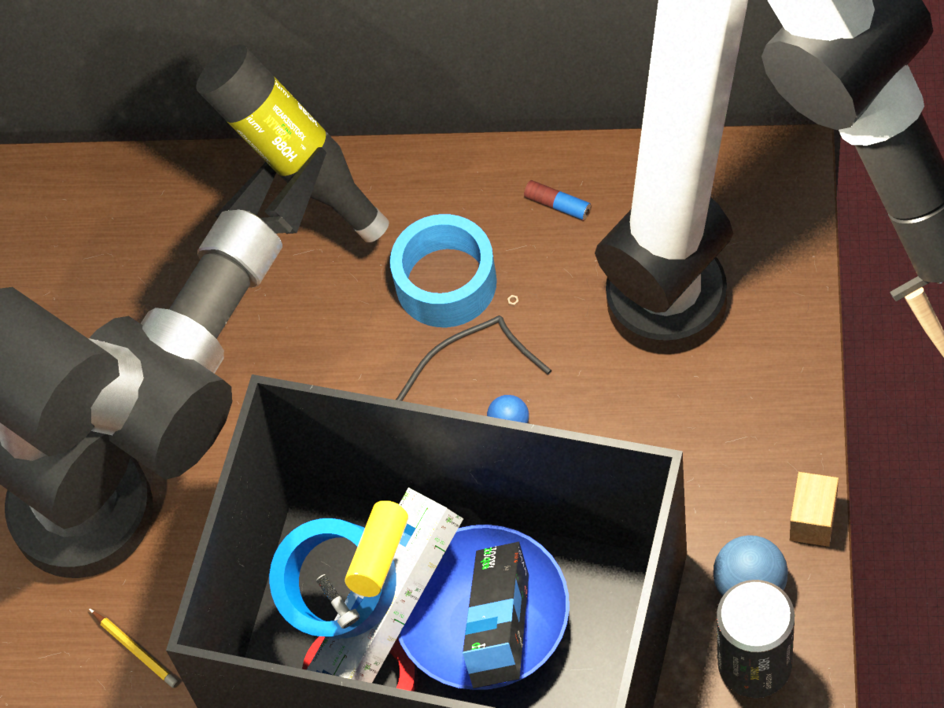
I want to know how far the bolt @ x=338, y=603 is from the camera. In m, please. Digits only. 2.20
The cylinder @ x=377, y=549 further away than the battery @ x=557, y=200? (Y/N) N
What distance separates the point at x=790, y=514 from the camera, in m? Digits only. 2.37
Let me check the distance from the point at x=834, y=78 to the cylinder @ x=377, y=549. In m, please. Digits only. 0.58
Can you measure the bolt @ x=338, y=603 to the point at x=658, y=71, in m? Digits only. 0.53
Depth to the point at x=834, y=78, please. In m, please. Digits only. 1.88
Which one is closer to the lens, the point at x=658, y=71 or the point at x=613, y=259, in this image? point at x=658, y=71
What distance separates the point at x=501, y=324 from the camera, in m? Digits only. 2.48
